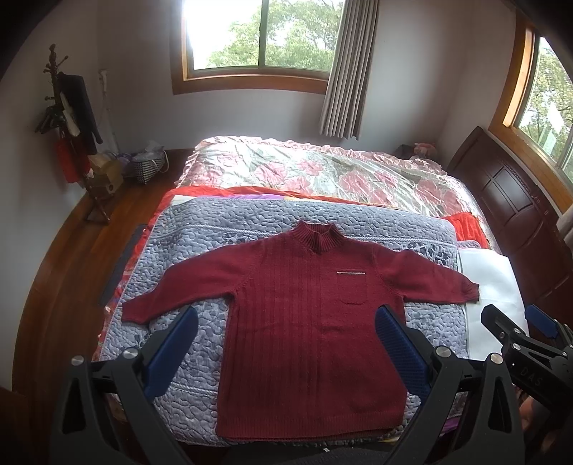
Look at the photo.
> Work out how far the spot at (436,304) is from the camera's viewpoint. Give it in centimetres. Leave out the unit.
55.4
> camera to the spot at (339,342) distance pls
Give it in centimetres. Leave out the unit.
48.7
> is the spot at (325,192) more distant from the lens than the spot at (260,212)
Yep.
> Would you say the spot at (473,249) lies more than 27 cm from where the camera is?
Yep.
> Need depth of the spot at (371,192) from the camera. Give it in centimetres. Leave out the unit.
119.1
